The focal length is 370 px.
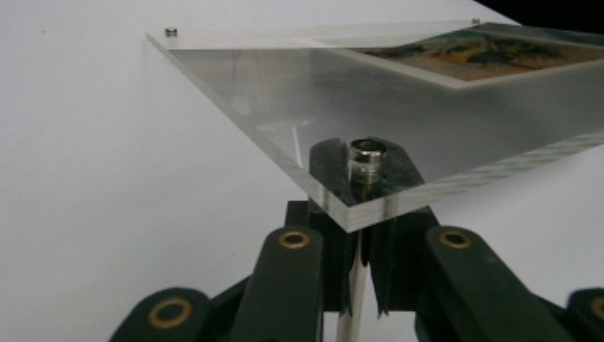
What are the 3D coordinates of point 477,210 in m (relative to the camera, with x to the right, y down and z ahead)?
(0.093, 0.021, 0.192)

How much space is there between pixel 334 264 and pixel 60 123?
0.174 metres

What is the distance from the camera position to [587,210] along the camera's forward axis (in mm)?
207

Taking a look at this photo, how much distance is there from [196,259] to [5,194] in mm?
84

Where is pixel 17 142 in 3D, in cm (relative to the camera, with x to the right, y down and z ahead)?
(-13.2, -1.4, 17.5)

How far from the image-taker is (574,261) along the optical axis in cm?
17.8

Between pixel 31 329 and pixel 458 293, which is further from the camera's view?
pixel 31 329

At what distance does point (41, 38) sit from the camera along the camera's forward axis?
23.7cm

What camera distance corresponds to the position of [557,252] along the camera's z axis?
0.180 m

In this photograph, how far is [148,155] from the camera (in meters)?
0.182

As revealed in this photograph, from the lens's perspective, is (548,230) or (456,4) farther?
(456,4)

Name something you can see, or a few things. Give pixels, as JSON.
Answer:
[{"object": "thin metal pin", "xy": [349, 330]}, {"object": "silver stud", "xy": [368, 153]}]

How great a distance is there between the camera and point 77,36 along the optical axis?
0.803 ft

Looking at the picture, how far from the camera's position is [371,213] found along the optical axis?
7.4 centimetres

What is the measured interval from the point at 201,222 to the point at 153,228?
19mm

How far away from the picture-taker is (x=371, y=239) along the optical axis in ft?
0.261

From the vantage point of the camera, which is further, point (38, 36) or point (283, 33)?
point (283, 33)

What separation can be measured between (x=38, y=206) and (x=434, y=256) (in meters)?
0.157
